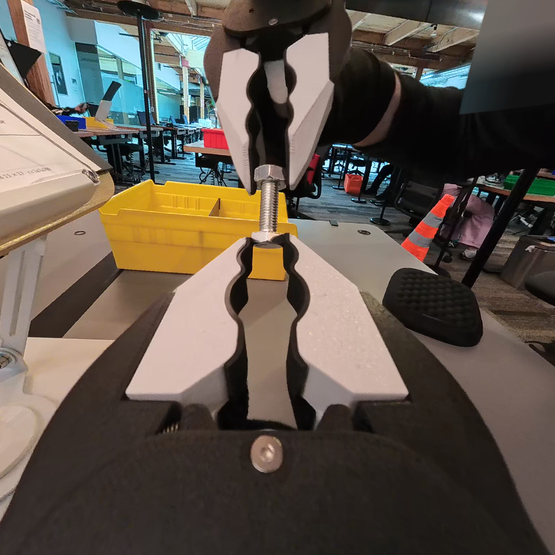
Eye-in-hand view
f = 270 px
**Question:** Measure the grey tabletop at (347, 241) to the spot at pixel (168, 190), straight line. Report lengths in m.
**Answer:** 0.417 meters

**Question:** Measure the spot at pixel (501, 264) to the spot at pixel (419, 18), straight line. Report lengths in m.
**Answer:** 3.329 meters

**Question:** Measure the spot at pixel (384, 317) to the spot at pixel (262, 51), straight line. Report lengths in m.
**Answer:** 0.192 meters

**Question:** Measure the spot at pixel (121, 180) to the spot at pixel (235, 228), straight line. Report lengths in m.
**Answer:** 4.148 meters

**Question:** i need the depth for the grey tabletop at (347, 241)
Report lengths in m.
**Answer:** 0.650 meters

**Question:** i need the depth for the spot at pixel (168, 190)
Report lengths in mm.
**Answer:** 541 millimeters

